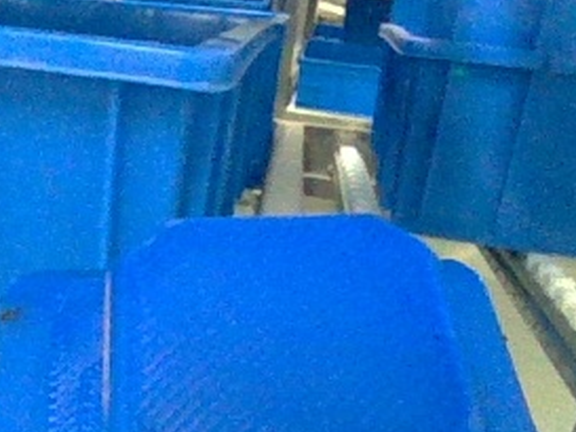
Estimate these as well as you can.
> Calculate the distance from the spot at pixel (433,329) to the spot at pixel (429,83). Report lengths in cm.
72.1 centimeters.
> Tell me the distance between the camera and the spot at pixel (433,329). Report lengths in cm.
6.7 centimeters.
> Estimate the camera's range to the spot at pixel (110,184). Report lengths in cm.
34.5 centimeters.
> Compute the depth of the spot at pixel (325,342) in camera coordinates. Report lengths in cm.
6.4 centimeters.
